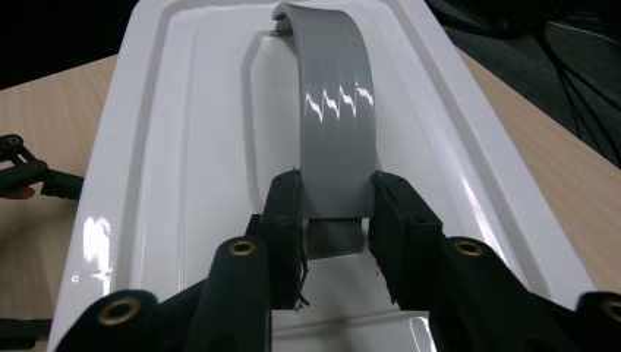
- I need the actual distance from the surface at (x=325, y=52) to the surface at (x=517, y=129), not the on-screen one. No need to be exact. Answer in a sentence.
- Taking depth into account, the surface at (x=325, y=52) and the surface at (x=517, y=129) are 29 cm apart.
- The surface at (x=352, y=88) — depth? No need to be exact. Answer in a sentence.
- The surface at (x=352, y=88) has a depth from the camera of 10 cm.
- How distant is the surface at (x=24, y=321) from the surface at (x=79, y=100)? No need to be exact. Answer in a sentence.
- Measured in 3D, the distance from the surface at (x=79, y=100) to the surface at (x=24, y=321) is 22 cm.
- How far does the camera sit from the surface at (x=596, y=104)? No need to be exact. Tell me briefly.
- The camera depth at the surface at (x=596, y=104) is 118 cm.
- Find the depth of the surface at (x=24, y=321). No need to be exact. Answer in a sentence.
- The z-distance from the camera to the surface at (x=24, y=321) is 19 cm.
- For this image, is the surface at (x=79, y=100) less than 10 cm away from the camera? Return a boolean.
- False
